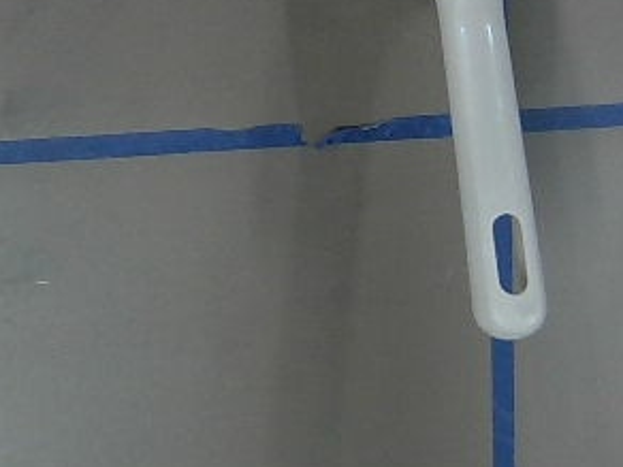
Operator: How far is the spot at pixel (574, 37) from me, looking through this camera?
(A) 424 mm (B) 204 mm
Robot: (A) 424 mm
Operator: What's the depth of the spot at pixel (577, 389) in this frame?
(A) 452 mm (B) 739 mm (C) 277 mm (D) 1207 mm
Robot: (A) 452 mm
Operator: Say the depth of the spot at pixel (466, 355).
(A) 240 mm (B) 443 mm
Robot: (B) 443 mm
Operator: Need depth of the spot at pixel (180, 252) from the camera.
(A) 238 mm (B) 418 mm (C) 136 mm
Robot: (B) 418 mm
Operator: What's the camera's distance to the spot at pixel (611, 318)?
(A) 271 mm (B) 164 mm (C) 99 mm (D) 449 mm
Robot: (D) 449 mm
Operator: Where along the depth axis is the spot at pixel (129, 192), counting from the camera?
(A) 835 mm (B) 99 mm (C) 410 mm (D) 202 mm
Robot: (C) 410 mm
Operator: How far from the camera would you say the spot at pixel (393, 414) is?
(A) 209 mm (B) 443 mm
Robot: (B) 443 mm
